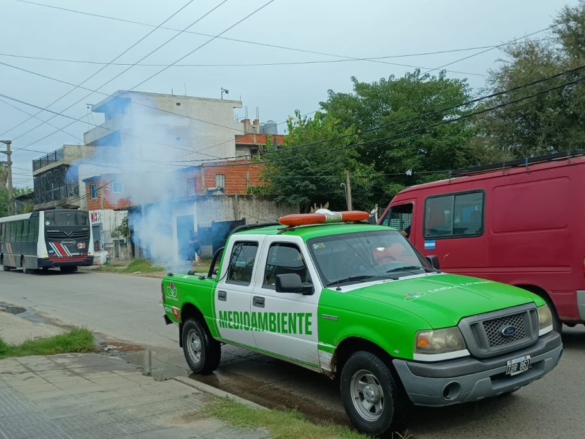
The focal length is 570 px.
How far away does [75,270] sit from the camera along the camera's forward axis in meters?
30.6

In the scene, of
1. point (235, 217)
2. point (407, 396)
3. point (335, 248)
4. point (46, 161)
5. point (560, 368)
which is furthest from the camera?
point (46, 161)

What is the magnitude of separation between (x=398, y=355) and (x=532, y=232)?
4355 mm

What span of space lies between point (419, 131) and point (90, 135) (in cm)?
2029

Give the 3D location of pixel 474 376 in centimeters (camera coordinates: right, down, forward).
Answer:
(137, 118, 427)

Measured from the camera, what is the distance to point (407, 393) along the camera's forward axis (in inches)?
170

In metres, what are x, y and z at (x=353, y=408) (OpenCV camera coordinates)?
(0.51, 1.58, 4.76)

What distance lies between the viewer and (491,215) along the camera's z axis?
8.43 metres

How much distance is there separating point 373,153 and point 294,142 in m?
5.98

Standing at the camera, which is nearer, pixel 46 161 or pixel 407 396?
pixel 407 396

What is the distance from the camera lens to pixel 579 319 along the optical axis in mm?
7315

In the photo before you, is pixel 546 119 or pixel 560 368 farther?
pixel 546 119

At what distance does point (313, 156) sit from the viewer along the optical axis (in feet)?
110

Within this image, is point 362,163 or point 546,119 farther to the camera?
point 362,163

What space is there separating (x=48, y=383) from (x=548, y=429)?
519 centimetres

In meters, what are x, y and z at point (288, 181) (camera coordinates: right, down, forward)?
(-0.24, -2.24, 33.50)

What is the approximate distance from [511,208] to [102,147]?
2494cm

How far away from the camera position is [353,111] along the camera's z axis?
40.9m

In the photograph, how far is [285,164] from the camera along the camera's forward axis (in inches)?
1320

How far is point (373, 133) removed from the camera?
128 feet

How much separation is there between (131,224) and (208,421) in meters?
30.1

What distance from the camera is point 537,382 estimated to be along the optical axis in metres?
6.04

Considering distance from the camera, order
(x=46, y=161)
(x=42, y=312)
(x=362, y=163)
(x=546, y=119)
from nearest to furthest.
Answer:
(x=42, y=312)
(x=546, y=119)
(x=362, y=163)
(x=46, y=161)
